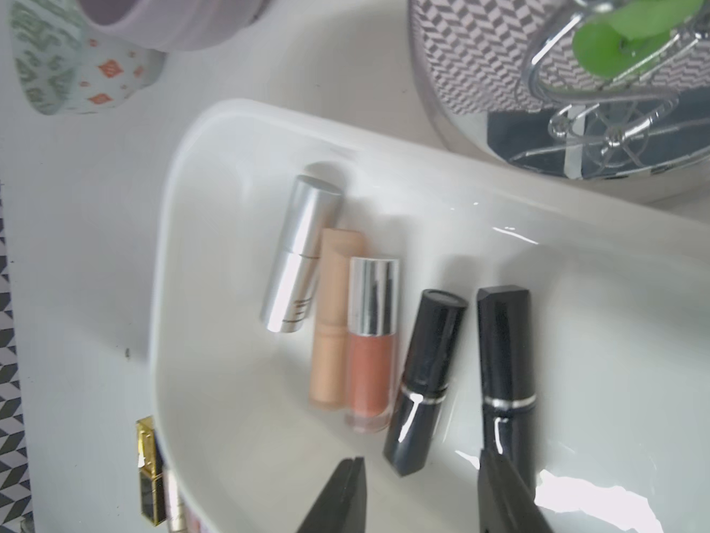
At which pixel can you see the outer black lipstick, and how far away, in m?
(503, 351), 0.120 m

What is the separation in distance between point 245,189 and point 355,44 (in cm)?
8.4

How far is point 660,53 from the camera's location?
0.095 meters

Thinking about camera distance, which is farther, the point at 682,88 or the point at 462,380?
the point at 462,380

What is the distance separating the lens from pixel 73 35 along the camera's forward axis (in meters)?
0.302

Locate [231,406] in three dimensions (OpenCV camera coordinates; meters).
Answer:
(-0.063, 0.069, 0.199)

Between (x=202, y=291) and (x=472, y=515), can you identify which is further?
(x=202, y=291)

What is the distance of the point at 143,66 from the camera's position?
258 mm

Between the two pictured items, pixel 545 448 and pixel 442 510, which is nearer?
pixel 545 448

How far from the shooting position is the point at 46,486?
1.681 feet

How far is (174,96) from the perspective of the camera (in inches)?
10.74

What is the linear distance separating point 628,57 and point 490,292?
8.0 cm

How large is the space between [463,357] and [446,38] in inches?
4.62

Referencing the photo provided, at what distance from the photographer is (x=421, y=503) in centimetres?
17.1

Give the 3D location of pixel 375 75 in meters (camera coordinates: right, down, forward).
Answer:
(0.011, -0.084, 0.168)

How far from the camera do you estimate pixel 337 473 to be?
8.5 cm

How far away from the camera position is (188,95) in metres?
0.261

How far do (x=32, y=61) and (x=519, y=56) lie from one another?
339 millimetres
